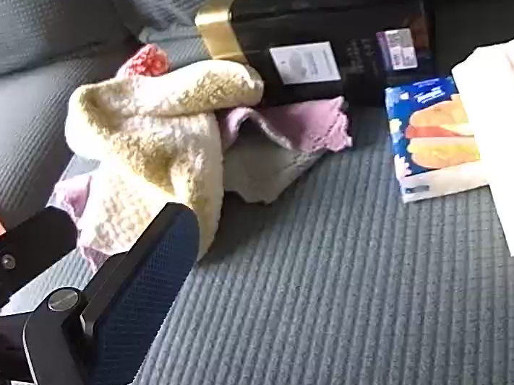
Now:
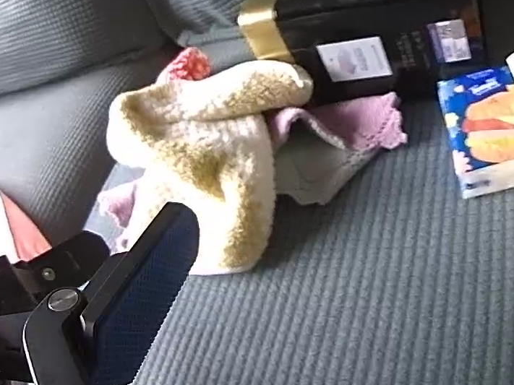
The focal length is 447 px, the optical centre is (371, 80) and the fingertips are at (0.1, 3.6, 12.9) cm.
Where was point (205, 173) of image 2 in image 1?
[157, 167]
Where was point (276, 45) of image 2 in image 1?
[230, 46]
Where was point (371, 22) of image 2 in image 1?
[323, 28]
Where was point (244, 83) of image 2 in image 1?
[198, 81]
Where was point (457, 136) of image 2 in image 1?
[399, 141]
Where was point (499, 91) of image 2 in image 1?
[443, 100]
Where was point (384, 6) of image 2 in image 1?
[337, 13]
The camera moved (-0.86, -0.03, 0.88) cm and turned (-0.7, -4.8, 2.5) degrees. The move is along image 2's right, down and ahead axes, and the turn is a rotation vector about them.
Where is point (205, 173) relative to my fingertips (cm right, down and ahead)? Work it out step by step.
Same point in image 1: (157, 167)
Lens distortion: too large to triangulate
Depth by eye ≈ 24.3 cm
Right of the camera ≈ -9.6 cm
Down from the camera ≈ 5.4 cm
From the fingertips = (right, down, depth) - fingertips = (-9.6, 5.4, 24.3) - (0.1, 3.6, 12.9) = (-9.7, 1.8, 11.4) cm
Would closing now pinch that exact spot? no
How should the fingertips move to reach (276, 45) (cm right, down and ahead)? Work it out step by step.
Same point in image 1: (230, 46)
Lens distortion: small
Without the rotation = (230, 46) rotated by (0.7, 4.8, -2.5) degrees = (269, 47)
Shift in x = 269 - 276 = -7 px, too small to triangulate
Depth by eye ≈ 28.5 cm
Right of the camera ≈ -6.2 cm
Down from the camera ≈ -2.3 cm
From the fingertips = (right, down, depth) - fingertips = (-6.2, -2.3, 28.5) - (0.1, 3.6, 12.9) = (-6.3, -5.9, 15.6) cm
Would closing now pinch that exact spot? no
